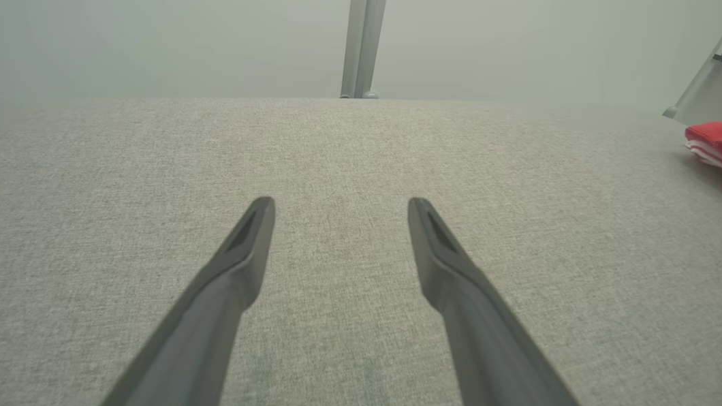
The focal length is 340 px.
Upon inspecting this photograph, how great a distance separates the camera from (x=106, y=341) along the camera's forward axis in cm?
13.7

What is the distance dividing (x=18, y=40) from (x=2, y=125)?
1.325 ft

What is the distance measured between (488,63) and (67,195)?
0.824 m

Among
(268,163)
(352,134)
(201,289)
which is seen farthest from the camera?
(352,134)

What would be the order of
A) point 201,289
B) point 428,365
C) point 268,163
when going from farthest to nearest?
1. point 268,163
2. point 428,365
3. point 201,289

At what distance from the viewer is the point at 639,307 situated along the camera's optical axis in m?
0.204

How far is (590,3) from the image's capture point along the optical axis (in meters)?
0.752

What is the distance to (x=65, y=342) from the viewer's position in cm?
13.3

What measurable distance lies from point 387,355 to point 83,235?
0.588ft

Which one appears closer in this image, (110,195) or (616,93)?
(110,195)

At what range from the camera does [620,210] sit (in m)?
0.275

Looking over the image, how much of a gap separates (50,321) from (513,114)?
0.463 m

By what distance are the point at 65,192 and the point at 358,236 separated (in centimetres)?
19.4

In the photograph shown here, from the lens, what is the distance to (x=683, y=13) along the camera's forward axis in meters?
0.836

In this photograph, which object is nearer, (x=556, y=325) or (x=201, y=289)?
(x=201, y=289)

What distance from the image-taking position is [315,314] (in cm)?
16.5

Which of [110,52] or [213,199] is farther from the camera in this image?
[110,52]

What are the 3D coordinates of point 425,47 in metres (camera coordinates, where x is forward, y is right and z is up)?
(0.714, 0.139, 0.336)

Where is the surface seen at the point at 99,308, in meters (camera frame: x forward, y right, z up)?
(0.147, -0.124, -0.051)

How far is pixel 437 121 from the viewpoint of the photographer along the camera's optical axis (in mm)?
361

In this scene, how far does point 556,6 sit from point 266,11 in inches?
24.66

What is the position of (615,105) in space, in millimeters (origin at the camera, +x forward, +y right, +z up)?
(979, 725, 280)

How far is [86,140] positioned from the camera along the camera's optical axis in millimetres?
245
